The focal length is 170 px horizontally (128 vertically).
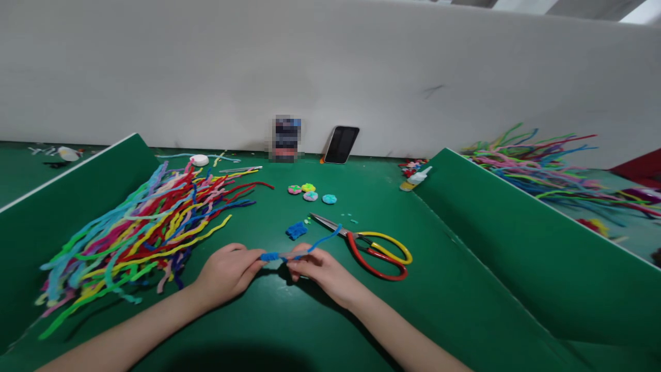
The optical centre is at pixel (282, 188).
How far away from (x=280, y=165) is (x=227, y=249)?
1.154 ft

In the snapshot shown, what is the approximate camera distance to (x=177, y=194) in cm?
35.0

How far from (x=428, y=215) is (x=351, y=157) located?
31.4 cm

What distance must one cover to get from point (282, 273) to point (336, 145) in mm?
457

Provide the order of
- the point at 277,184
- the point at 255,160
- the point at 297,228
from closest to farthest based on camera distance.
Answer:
the point at 297,228 < the point at 277,184 < the point at 255,160

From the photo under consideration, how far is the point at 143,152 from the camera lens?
0.351 metres

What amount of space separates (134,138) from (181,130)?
17.3 cm

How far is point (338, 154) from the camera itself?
1.720 feet

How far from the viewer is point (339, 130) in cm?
47.6

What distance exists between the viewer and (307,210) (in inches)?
14.63

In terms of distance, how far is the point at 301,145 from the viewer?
1.681 ft

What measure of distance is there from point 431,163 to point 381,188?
0.133 metres

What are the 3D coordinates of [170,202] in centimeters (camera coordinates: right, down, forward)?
(-21.9, 3.7, 32.6)

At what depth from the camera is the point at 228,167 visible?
0.484m

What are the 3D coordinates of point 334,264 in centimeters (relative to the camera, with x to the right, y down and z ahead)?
(7.2, 13.9, 22.7)

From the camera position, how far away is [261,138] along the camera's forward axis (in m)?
0.497

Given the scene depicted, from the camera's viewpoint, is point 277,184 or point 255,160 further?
point 255,160

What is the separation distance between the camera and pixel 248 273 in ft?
0.706

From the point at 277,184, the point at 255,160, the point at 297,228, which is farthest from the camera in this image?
the point at 255,160

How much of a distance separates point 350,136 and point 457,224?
1.210ft

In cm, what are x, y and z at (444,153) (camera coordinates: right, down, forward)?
(36.9, -10.4, 37.9)
